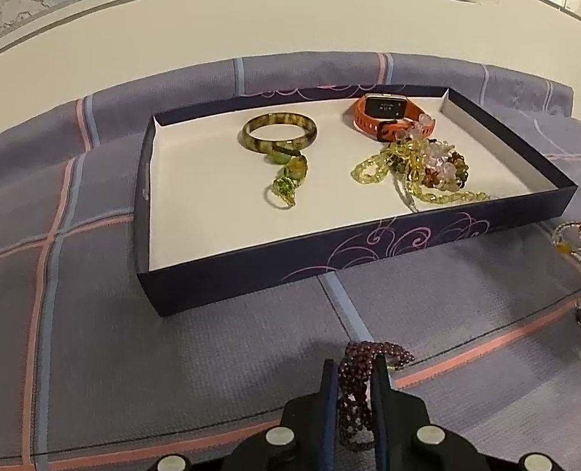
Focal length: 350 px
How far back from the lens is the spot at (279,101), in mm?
302
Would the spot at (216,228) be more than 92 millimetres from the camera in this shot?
yes
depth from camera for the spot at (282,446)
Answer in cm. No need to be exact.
7
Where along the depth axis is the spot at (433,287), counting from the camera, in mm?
174
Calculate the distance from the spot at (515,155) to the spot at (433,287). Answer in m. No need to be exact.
0.18
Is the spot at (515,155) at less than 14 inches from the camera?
yes
